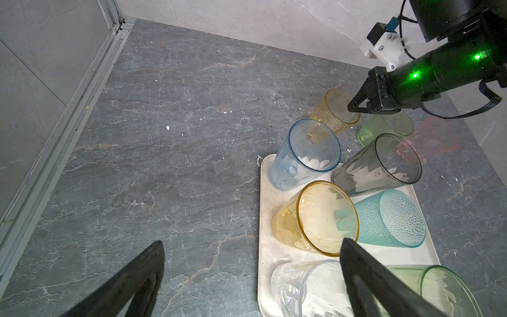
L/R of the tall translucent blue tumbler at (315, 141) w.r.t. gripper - Right
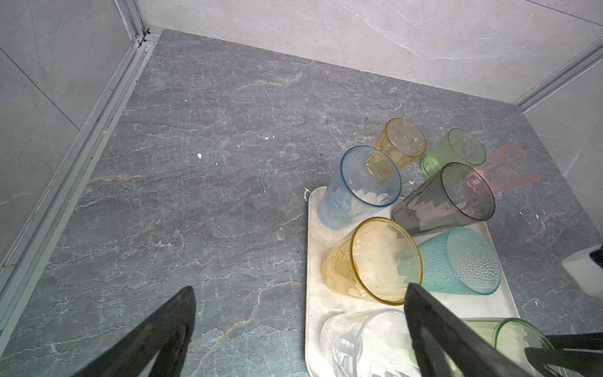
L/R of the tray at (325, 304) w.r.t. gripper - Right
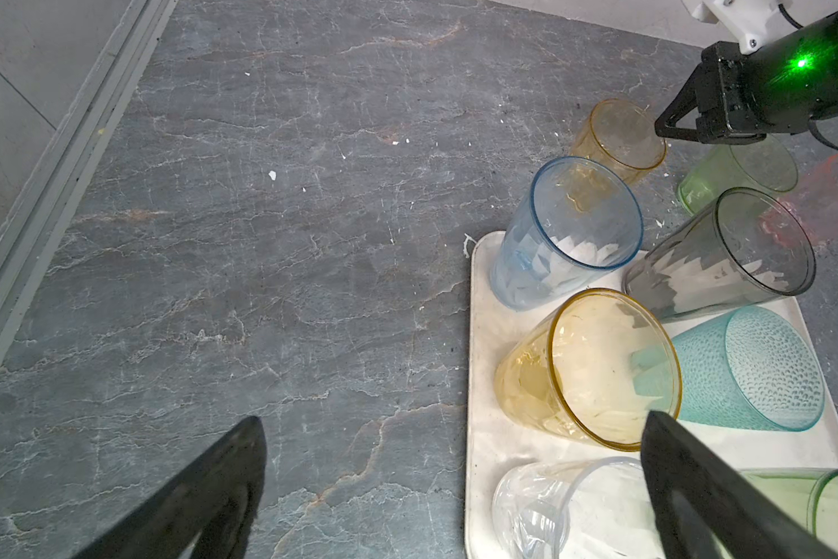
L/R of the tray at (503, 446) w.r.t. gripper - Right
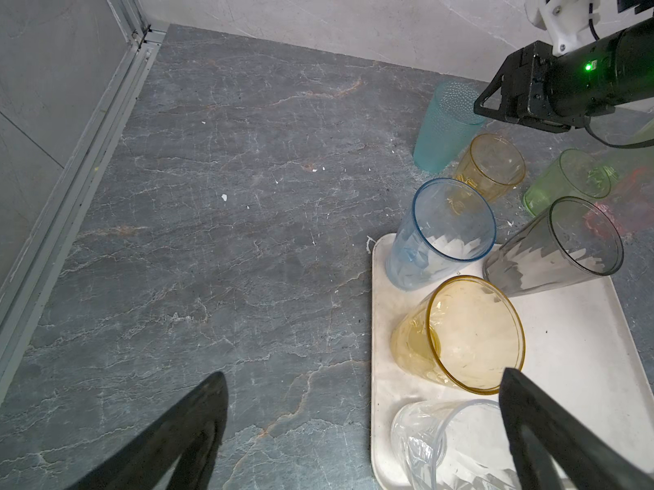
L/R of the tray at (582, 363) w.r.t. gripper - Right
